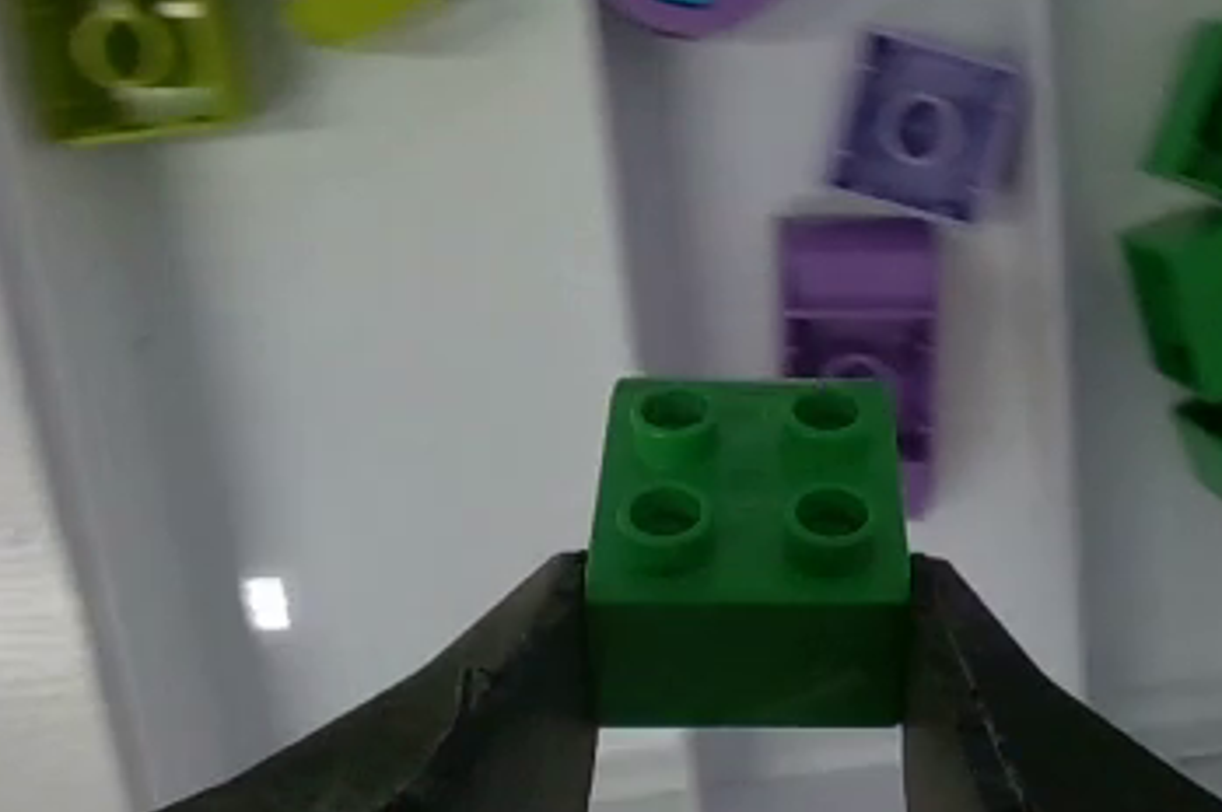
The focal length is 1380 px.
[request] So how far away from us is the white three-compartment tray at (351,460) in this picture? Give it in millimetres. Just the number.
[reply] 285
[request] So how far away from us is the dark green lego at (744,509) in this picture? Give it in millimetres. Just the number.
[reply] 146
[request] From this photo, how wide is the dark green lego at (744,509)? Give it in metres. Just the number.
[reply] 0.033
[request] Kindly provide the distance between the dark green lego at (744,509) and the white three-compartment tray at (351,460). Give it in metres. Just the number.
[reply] 0.164
